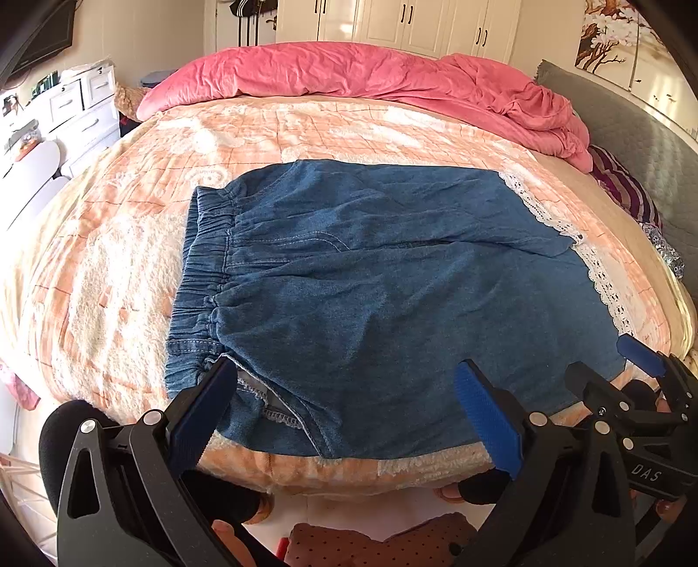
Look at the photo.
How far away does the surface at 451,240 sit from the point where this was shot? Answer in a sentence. The picture puts the surface at 451,240 at a depth of 0.24 metres.
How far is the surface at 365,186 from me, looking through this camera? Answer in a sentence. In this image, the depth of the surface at 365,186 is roughly 0.28 metres.
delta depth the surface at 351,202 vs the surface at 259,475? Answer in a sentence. Measured from the camera, the surface at 351,202 sits behind the surface at 259,475 by 0.09 metres.
